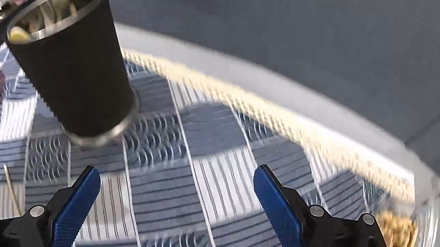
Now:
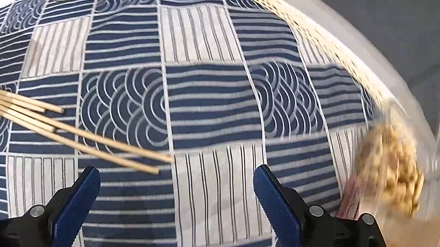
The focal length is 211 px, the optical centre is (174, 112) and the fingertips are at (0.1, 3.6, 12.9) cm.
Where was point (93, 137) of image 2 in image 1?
out of view
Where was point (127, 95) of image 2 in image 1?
out of view
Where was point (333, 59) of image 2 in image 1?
[339, 166]
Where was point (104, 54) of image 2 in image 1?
[154, 221]
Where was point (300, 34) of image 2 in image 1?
[312, 151]
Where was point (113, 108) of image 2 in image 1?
out of view
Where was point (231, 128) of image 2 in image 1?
out of view
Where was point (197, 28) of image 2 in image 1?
[229, 180]
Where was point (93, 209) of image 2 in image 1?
out of view
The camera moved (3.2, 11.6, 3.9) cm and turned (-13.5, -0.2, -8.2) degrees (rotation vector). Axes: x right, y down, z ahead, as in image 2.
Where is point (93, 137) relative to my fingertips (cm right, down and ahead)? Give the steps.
Match in image 1: out of view, so can't triangulate
Estimated depth ≈ 15.9 cm
Right of the camera ≈ -6.5 cm
Down from the camera ≈ 2.0 cm
From the fingertips = (right, down, depth) - fingertips = (-6.5, 2.0, 15.9) - (0.1, 3.6, 12.9) = (-6.6, -1.6, 3.0) cm
If I closed now, would that point be between the fingertips? no
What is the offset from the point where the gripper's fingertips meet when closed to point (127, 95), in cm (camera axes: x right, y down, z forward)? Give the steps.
Match in image 1: out of view, so can't triangulate
Estimated depth ≈ 17.3 cm
Right of the camera = (x - centre x) · depth / focal length = (127 - 174) · 17.3 / 211 = -3.9 cm
Down from the camera = (y - centre y) · depth / focal length = (95 - 112) · 17.3 / 211 = -1.4 cm
From the fingertips = (right, down, depth) - fingertips = (-3.9, -1.4, 17.3) - (0.1, 3.6, 12.9) = (-4.0, -5.0, 4.4) cm
If I closed now, would that point be between the fingertips? no
